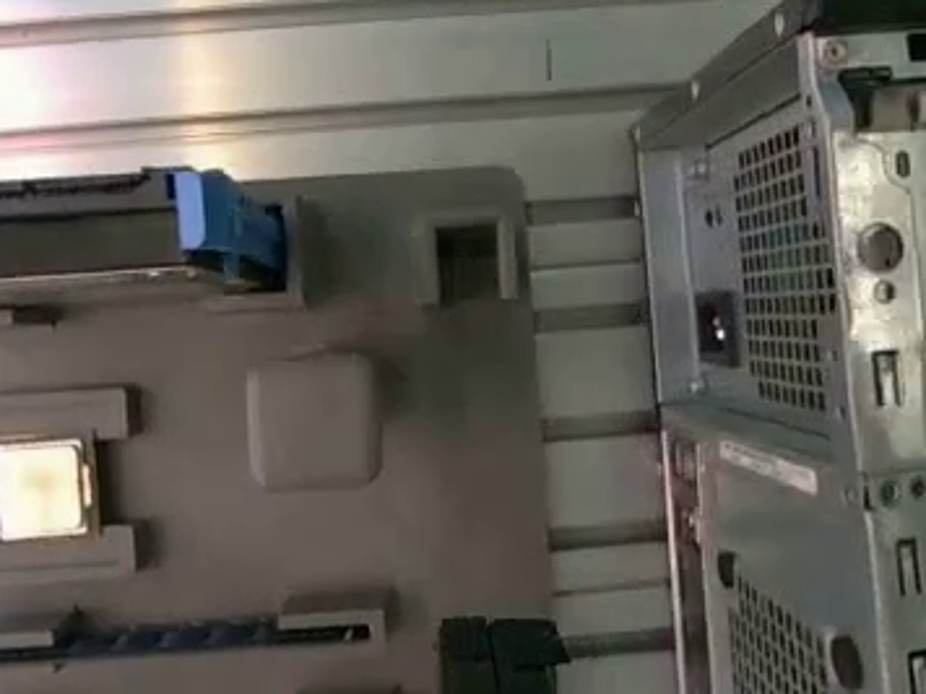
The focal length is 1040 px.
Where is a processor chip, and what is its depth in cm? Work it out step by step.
Location: (42, 489)
Endpoints: (37, 440), (45, 535)
Size in the image = sqrt((45 - 37)**2 + (535 - 440)**2) = 95 px
Actual size ~ 3.3 cm
Distance from the camera = focal length * actual size / size in the image = 1040 * 3.3 / 95 = 36.1 cm
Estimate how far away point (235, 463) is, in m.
0.365
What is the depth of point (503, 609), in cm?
36.8
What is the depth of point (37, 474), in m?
0.352
